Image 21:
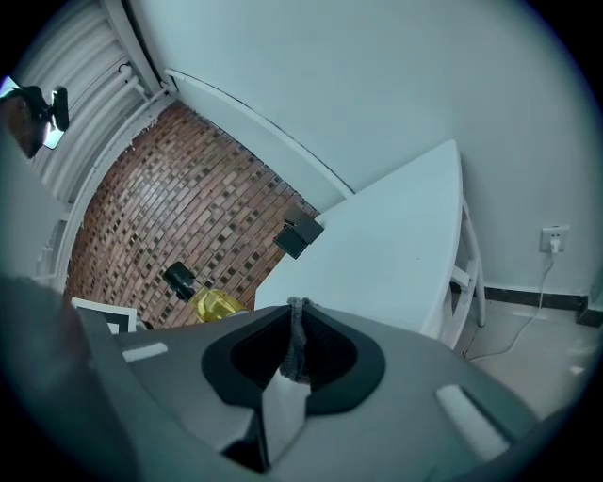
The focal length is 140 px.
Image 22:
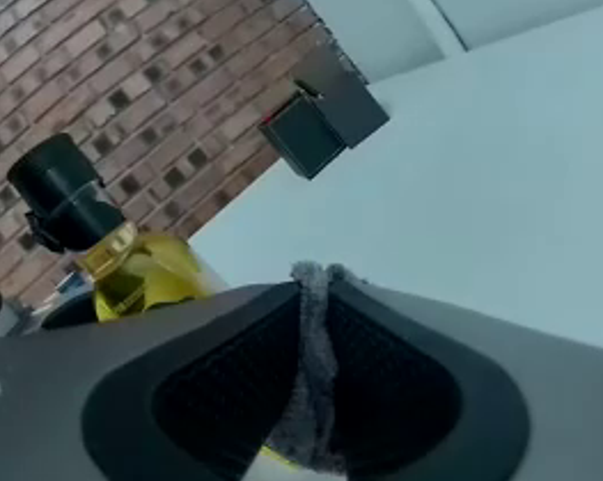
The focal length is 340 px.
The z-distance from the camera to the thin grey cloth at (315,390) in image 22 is 0.117 m.
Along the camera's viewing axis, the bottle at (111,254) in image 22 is 0.143 m out.
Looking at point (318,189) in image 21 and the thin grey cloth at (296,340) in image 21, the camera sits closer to the thin grey cloth at (296,340) in image 21.
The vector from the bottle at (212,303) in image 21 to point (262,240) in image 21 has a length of 0.737 m.
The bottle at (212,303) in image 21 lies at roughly 0.143 m from the camera.
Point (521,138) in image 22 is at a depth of 0.242 m.
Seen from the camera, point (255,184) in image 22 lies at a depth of 0.783 m.
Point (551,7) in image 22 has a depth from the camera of 0.314 m.
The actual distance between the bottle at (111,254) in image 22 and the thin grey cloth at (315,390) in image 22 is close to 0.096 m.
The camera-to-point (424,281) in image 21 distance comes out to 0.103 m.
